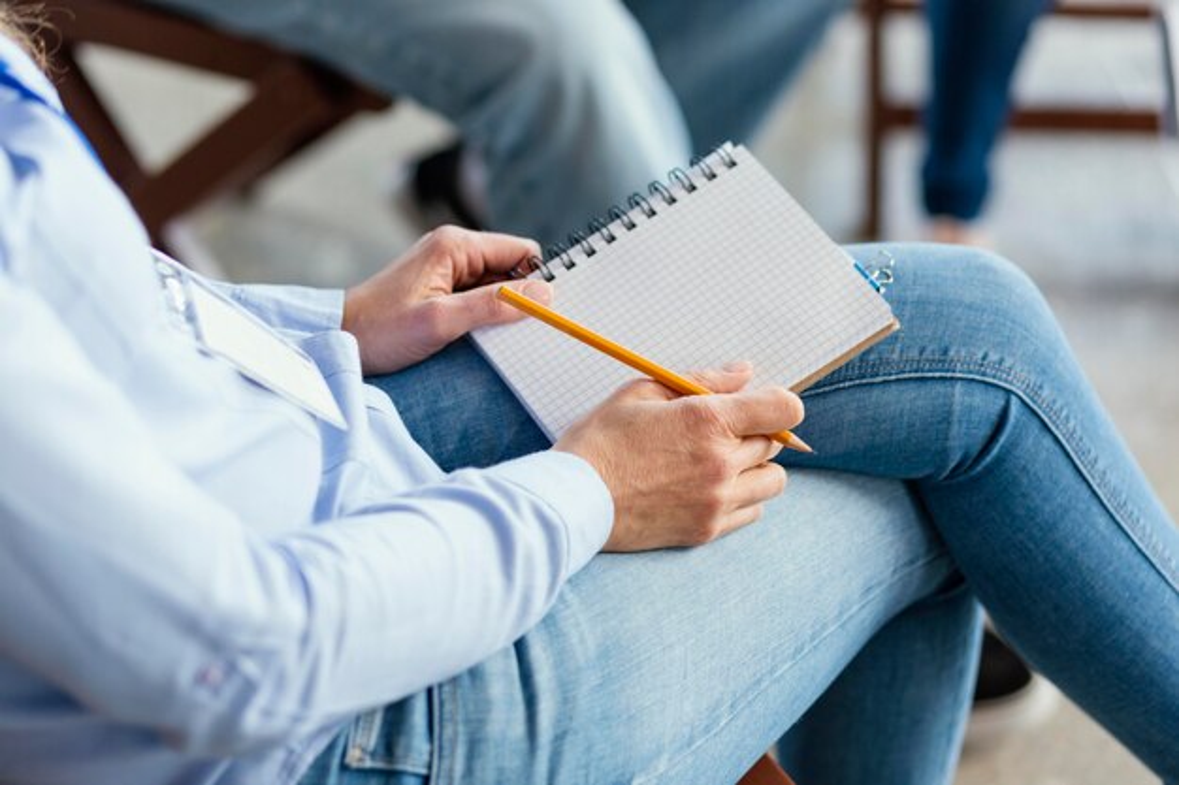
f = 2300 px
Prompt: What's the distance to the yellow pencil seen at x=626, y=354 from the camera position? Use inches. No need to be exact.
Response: 43 in

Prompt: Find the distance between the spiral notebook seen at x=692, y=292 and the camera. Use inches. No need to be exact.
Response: 45 in

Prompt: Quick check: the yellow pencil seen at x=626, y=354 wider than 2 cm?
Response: nope

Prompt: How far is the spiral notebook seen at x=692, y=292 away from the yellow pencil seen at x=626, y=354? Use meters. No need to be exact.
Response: 0.07 m

